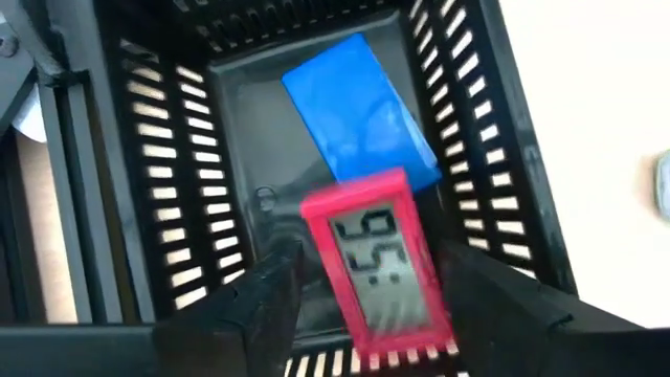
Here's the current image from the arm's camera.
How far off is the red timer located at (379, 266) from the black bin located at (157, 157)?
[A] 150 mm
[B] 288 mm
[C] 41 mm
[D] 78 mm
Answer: [D] 78 mm
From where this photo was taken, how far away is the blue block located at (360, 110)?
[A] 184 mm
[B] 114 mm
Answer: [B] 114 mm
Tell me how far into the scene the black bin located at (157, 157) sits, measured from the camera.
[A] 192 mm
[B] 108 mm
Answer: [B] 108 mm
